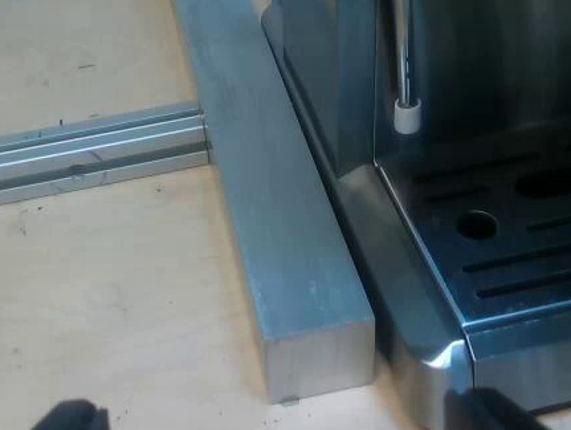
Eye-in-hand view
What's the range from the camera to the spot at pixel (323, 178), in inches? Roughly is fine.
17 in from the camera.

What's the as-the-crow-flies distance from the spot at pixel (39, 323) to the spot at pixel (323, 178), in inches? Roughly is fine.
Around 7 in, point to point.

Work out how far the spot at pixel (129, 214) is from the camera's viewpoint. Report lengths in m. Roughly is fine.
Close to 0.49 m.

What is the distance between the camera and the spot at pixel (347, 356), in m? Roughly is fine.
It's 0.37 m away.

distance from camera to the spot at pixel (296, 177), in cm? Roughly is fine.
It's about 42 cm away.

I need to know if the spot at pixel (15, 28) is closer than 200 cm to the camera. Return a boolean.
true

